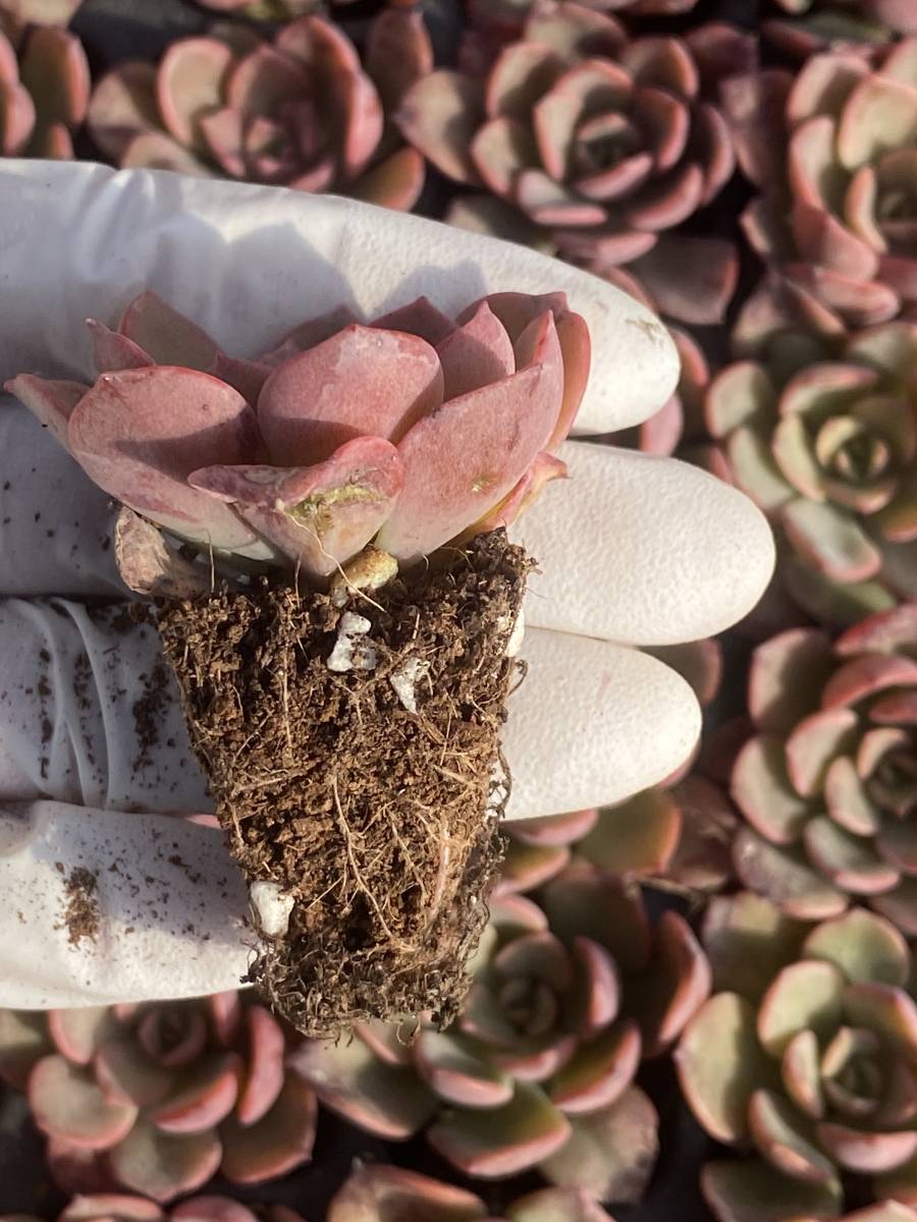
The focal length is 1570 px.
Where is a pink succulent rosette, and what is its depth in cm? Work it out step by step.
Pixel: (537, 1039)
Endpoints: (386, 1137), (680, 918)
Size in the image = sqrt((680 - 386)^2 + (1137 - 918)^2) = 367 px
True size: about 4.7 cm
Depth = focal length * true size / size in the image = 1570 * 4.7 / 367 = 20.1 cm
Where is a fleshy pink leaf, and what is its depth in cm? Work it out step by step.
Pixel: (475, 447)
Endpoints: (391, 552), (557, 342)
Size in the image = sqrt((557 - 391)^2 + (552 - 342)^2) = 268 px
True size: about 2.5 cm
Depth = focal length * true size / size in the image = 1570 * 2.5 / 268 = 14.6 cm
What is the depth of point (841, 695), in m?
0.20
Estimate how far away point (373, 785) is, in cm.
15.8
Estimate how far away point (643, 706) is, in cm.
18.6
